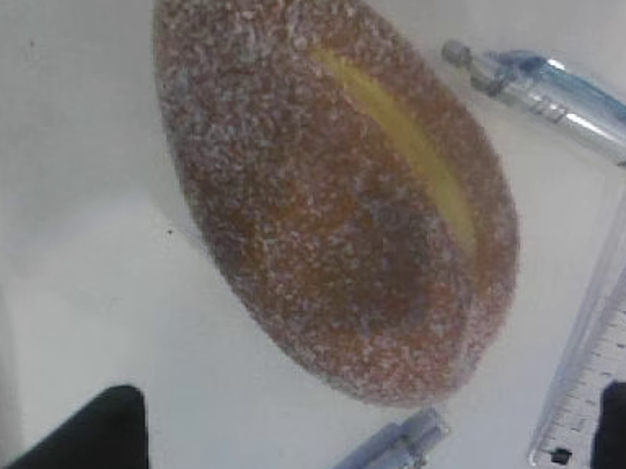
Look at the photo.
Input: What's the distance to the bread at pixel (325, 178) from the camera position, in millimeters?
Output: I'd estimate 144 millimeters.
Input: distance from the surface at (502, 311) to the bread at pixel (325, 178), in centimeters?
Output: Somewhere around 5.7 centimeters.
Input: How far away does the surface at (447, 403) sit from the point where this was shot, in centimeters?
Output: That's 22.7 centimeters.
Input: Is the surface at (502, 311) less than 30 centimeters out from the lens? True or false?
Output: true
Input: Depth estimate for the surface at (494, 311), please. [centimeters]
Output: It's roughly 17.1 centimeters from the lens.
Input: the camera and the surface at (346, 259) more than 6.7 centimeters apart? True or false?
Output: true
